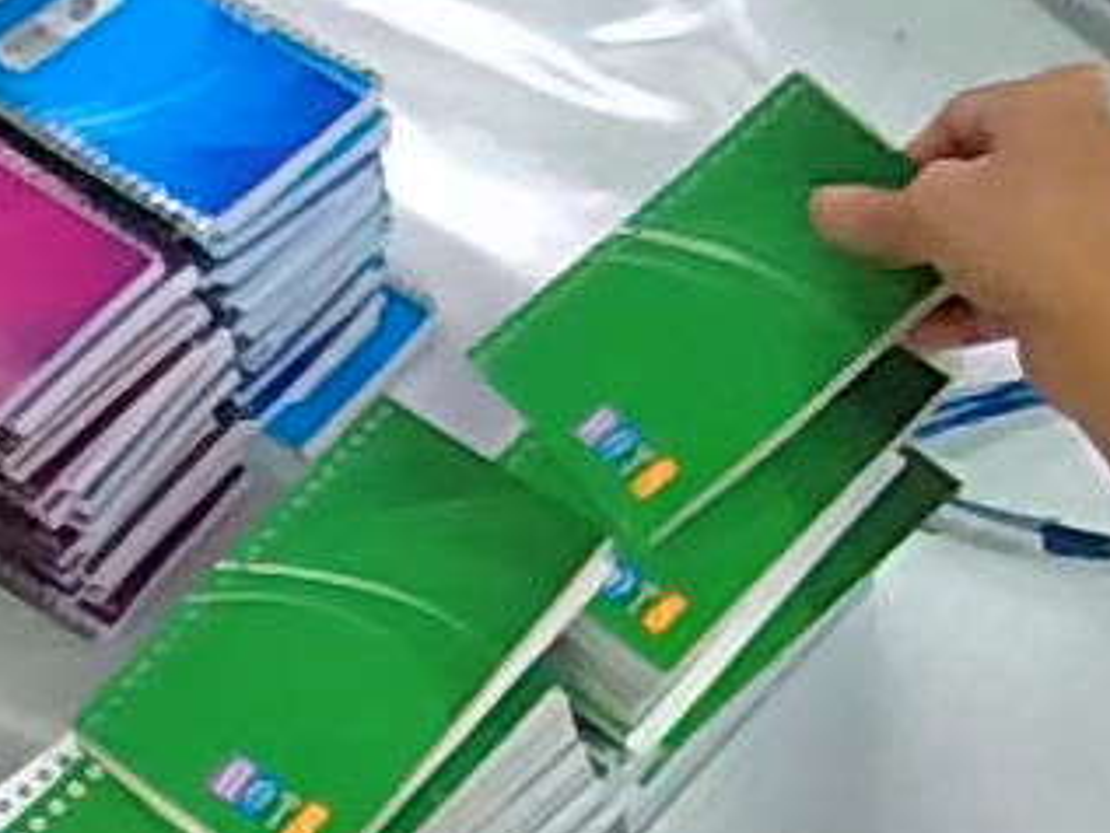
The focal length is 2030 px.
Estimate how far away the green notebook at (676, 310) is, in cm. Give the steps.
Opposite edges: (551, 461), (906, 156)
Physical span ≈ 13.5 cm
Apparent span = √((906 − 551)² + (461 − 156)²) = 468 px
Distance = focal length × physical span ÷ apparent span = 2030 × 13.5 ÷ 468 = 58.6 cm
